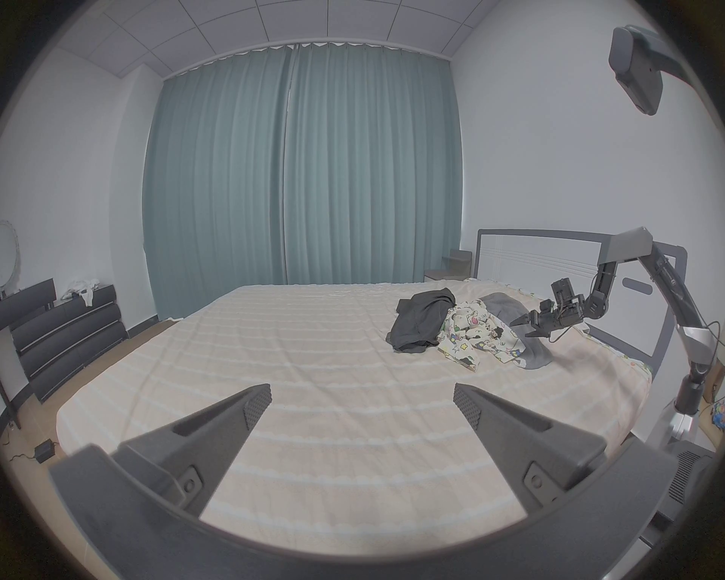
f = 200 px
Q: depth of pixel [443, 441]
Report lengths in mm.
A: 285 mm
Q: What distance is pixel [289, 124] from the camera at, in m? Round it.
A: 1.33 m
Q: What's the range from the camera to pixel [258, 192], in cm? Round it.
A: 146 cm
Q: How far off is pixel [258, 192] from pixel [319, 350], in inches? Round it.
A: 61 in
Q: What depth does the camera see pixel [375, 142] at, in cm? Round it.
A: 148 cm
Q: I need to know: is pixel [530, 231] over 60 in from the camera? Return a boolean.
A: False
